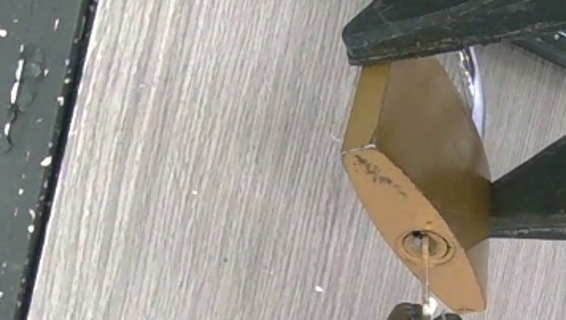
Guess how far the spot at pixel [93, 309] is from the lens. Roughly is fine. around 0.34 m
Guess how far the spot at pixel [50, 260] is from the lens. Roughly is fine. around 0.34 m
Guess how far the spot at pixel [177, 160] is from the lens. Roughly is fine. around 0.34 m
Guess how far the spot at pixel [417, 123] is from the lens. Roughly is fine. around 0.17 m
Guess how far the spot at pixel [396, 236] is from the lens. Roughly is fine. around 0.17 m
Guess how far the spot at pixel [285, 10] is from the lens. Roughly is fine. around 0.35 m
